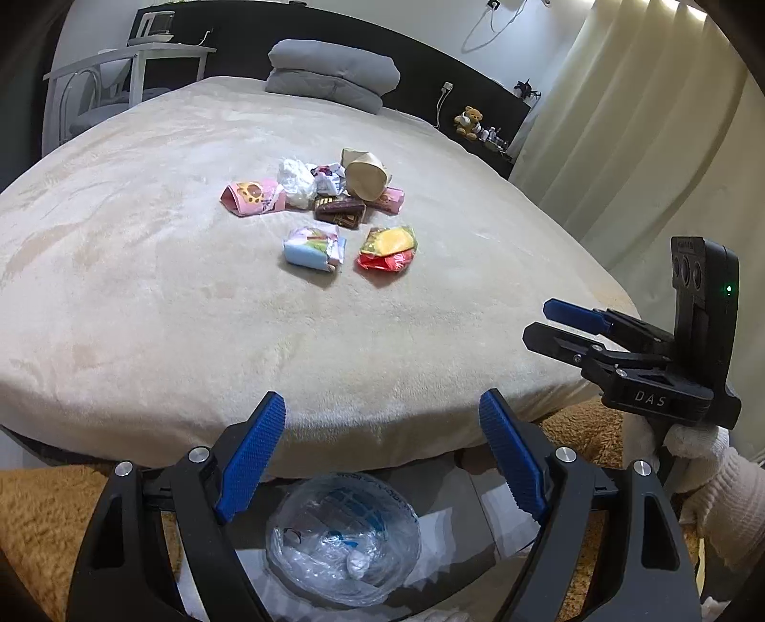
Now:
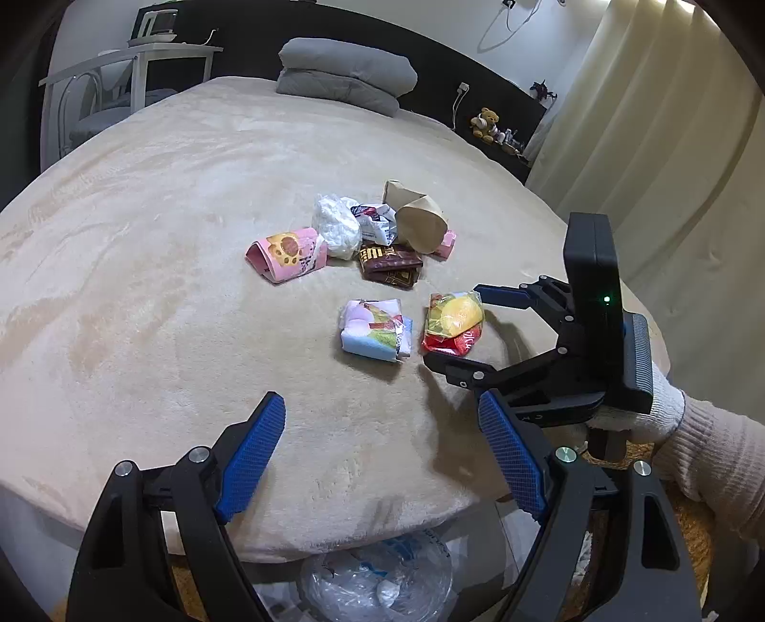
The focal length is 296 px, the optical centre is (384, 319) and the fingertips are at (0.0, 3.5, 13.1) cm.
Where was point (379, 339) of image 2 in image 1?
[313, 246]
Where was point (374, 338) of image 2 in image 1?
[309, 245]
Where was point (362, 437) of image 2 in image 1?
[294, 328]
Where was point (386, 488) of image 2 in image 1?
[312, 374]
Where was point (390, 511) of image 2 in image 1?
[315, 398]
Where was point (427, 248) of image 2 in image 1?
[371, 196]
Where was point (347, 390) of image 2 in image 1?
[286, 290]
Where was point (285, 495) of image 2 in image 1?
[220, 366]
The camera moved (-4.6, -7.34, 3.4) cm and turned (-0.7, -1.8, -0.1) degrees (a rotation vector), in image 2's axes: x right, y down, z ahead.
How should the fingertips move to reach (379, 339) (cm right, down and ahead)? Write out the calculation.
Same point in image 1: (313, 246)
Lens distortion: small
Without the rotation = (313, 246) rotated by (0.7, 1.8, 0.1) degrees = (323, 243)
Shift in y = 243 - 339 = -96 px
Pixels from centre = 243 - 319 = -76 px
Depth = (focal length · move down - pixels from centre · move ahead) / shift = (296 · (-7.34) - (-76) · 3.4) / (-96) = (-2172.64 - (-258.4)) / (-96) = -1914.24 / (-96) = 19.9 cm
Right of the camera = (x - centre x) · depth / focal length = (379 - 384) · 19.9 / 296 = -0.3 cm
Down from the camera = (y - centre y) · depth / focal length = (339 - 319) · 19.9 / 296 = 1.3 cm
From the fingertips = (right, down, depth) - fingertips = (-0.3, 1.3, 19.9) - (0.0, 3.5, 13.1) = (-0.3, -2.2, 6.8) cm
Would the fingertips close on that exact spot? no
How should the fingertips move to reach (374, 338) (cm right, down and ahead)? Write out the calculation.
Same point in image 1: (309, 245)
Lens distortion: small
Without the rotation = (309, 245) rotated by (0.7, 1.8, 0.1) degrees = (319, 242)
Shift in y = 242 - 338 = -96 px
Pixels from centre = 242 - 319 = -77 px
Depth = (focal length · move down - pixels from centre · move ahead) / shift = (296 · (-7.34) - (-77) · 3.4) / (-96) = (-2172.64 - (-261.8)) / (-96) = -1910.84 / (-96) = 19.9 cm
Right of the camera = (x - centre x) · depth / focal length = (374 - 384) · 19.9 / 296 = -0.7 cm
Down from the camera = (y - centre y) · depth / focal length = (338 - 319) · 19.9 / 296 = 1.3 cm
From the fingertips = (right, down, depth) - fingertips = (-0.7, 1.3, 19.9) - (0.0, 3.5, 13.1) = (-0.7, -2.2, 6.8) cm
Would the fingertips close on that exact spot? no
